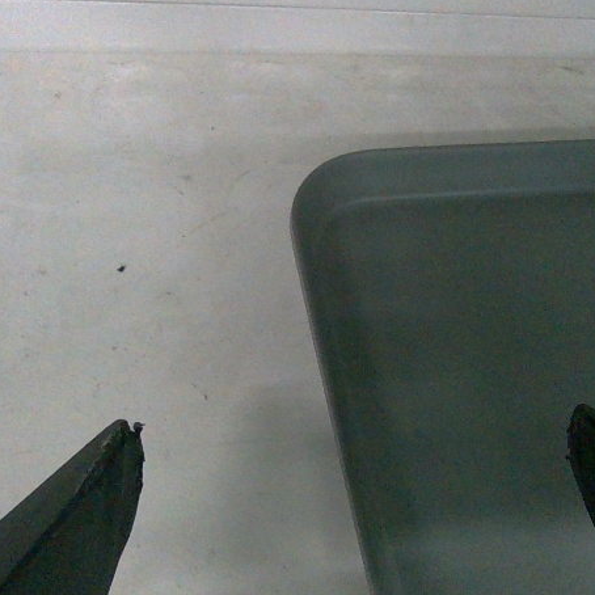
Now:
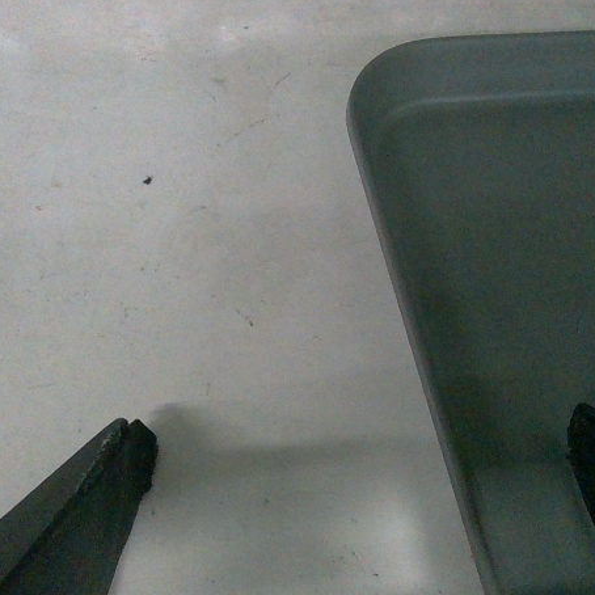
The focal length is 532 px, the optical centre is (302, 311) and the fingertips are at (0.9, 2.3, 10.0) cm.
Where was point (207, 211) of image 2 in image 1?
[172, 296]
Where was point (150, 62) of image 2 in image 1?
[127, 159]
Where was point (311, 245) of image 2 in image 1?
[260, 327]
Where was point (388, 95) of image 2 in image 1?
[328, 195]
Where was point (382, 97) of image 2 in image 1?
[322, 198]
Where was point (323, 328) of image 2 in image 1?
[266, 400]
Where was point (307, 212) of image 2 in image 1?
[258, 298]
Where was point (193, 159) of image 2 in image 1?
[161, 249]
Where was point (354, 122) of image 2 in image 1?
[296, 222]
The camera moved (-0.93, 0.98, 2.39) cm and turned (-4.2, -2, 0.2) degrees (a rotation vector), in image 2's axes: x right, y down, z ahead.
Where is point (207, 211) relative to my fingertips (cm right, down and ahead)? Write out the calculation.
Match in image 1: (172, 296)
Lens distortion: small
With the camera's turn undone = (172, 296) rotated by (4.2, 2, -0.2) degrees = (191, 258)
Disparity in y = 258 - 211 = 47 px
Pixels from centre = 258 - 311 = -53 px
Depth = (focal length * move down - pixels from centre * move ahead) / disparity = (532 * 0.98 - (-53) * 2.39) / 47 = (521.36 - (-126.67)) / 47 = 648.03 / 47 = 13.8 cm
Right of the camera = (x - centre x) * depth / focal length = (207 - 302) * 13.8 / 532 = -2.5 cm
Down from the camera = (y - centre y) * depth / focal length = (211 - 311) * 13.8 / 532 = -2.6 cm
From the fingertips = (right, down, depth) - fingertips = (-2.5, -2.6, 13.8) - (0.9, 2.3, 10.0) = (-3.4, -4.9, 3.8) cm
Would closing now pinch that exact spot? no
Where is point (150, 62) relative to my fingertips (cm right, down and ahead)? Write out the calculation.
Match in image 1: (127, 159)
Lens distortion: small
With the camera's turn undone = (127, 159) rotated by (4.2, 2, -0.2) degrees = (143, 118)
Disparity in y = 118 - 62 = 56 px
Pixels from centre = 118 - 311 = -193 px
Depth = (focal length * move down - pixels from centre * move ahead) / disparity = (532 * 0.98 - (-193) * 2.39) / 56 = (521.36 - (-461.27)) / 56 = 982.63 / 56 = 17.5 cm
Right of the camera = (x - centre x) * depth / focal length = (150 - 302) * 17.5 / 532 = -5.0 cm
Down from the camera = (y - centre y) * depth / focal length = (62 - 311) * 17.5 / 532 = -8.2 cm
From the fingertips = (right, down, depth) - fingertips = (-5.0, -8.2, 17.5) - (0.9, 2.3, 10.0) = (-5.9, -10.5, 7.5) cm
Would closing now pinch that exact spot? no
